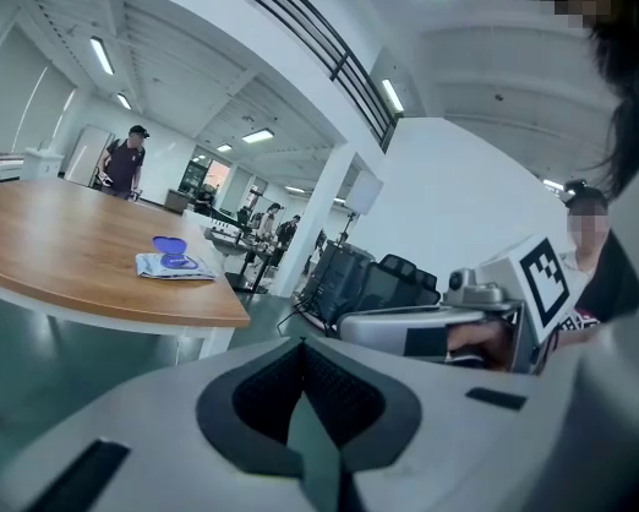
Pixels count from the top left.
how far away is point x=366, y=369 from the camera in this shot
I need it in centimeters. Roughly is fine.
About 8cm

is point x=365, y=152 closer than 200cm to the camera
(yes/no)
No

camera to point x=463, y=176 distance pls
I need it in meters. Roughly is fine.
About 2.21m

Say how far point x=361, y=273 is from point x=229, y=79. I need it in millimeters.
About 3291mm

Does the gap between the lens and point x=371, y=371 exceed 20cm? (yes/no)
No

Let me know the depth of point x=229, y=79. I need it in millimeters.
About 1797mm

